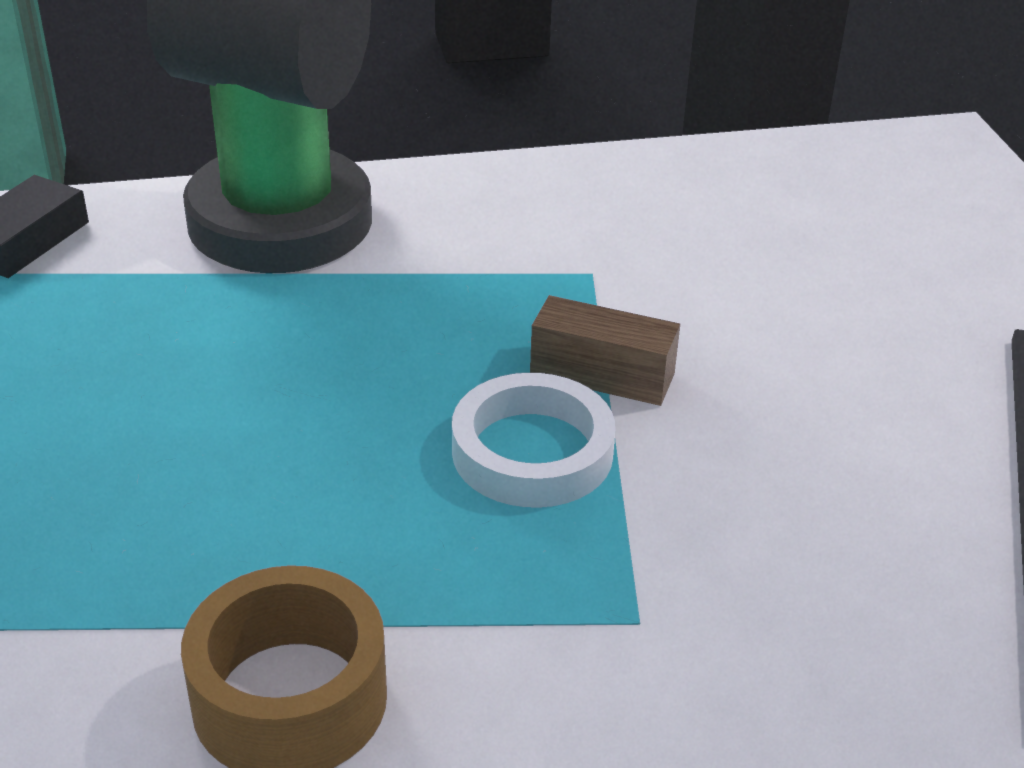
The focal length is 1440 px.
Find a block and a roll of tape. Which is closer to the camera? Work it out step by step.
Block: pixel (605, 349), depth ~ 94.7 cm
Roll of tape: pixel (275, 622), depth ~ 77.7 cm
Comparison: 77.7 < 94.7
Closer: roll of tape
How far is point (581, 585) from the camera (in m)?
0.830
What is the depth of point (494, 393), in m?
0.928
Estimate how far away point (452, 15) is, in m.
2.972
